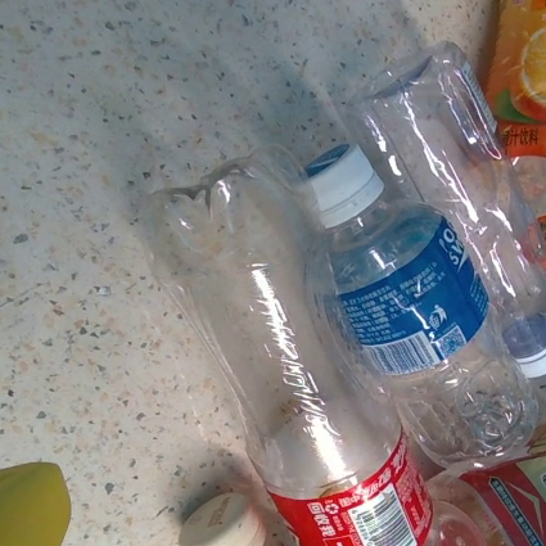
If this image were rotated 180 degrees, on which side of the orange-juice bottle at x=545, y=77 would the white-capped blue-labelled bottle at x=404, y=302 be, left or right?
right
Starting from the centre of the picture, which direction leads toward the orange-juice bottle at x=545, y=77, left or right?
right
